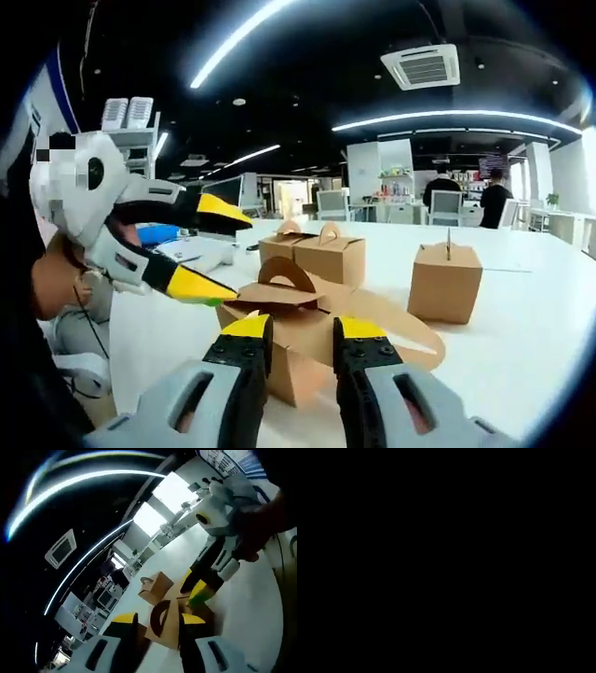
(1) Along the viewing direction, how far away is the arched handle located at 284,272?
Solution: Maybe 163mm.
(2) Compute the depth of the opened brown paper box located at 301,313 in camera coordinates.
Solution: Its depth is about 135mm.
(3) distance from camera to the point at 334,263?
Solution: That's 296mm.
